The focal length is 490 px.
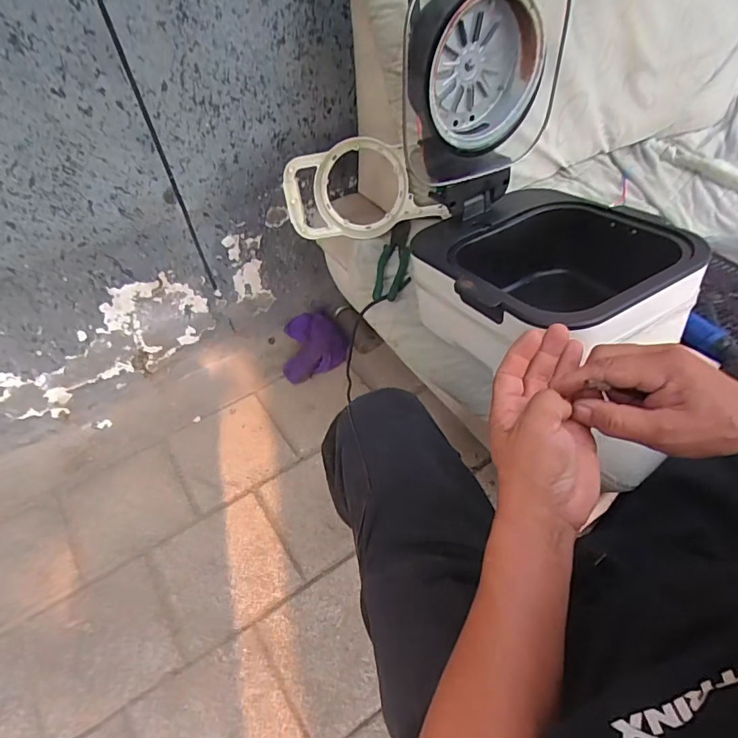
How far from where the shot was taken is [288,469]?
44.28 inches

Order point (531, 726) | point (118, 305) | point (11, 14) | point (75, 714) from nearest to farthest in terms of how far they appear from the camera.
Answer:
point (531, 726), point (11, 14), point (75, 714), point (118, 305)

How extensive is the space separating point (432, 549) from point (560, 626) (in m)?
0.163

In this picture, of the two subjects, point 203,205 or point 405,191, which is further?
point 203,205

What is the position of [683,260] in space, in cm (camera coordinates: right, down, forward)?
(37.5, -12.9, 59.5)

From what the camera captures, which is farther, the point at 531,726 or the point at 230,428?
the point at 230,428

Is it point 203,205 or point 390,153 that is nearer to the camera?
point 390,153

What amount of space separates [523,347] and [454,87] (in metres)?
0.422

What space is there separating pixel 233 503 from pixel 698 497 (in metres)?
0.855

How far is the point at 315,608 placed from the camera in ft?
3.016

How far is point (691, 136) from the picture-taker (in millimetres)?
1130

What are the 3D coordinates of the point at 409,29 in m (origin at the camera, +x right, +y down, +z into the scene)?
(0.048, -0.412, 0.605)

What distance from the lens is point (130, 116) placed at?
82.6 cm

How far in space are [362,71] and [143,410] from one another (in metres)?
0.912

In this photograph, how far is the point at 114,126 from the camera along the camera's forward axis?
0.819m

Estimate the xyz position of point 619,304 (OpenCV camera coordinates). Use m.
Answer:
(0.279, -0.071, 0.553)

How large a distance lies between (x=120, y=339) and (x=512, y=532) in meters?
1.002

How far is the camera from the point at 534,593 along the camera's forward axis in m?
0.349

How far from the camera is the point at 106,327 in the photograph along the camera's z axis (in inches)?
41.47

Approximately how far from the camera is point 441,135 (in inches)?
26.13

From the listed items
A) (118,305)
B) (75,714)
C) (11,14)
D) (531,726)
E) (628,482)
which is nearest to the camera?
(531,726)

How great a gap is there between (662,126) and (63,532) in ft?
5.214

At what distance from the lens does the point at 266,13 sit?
0.831 meters
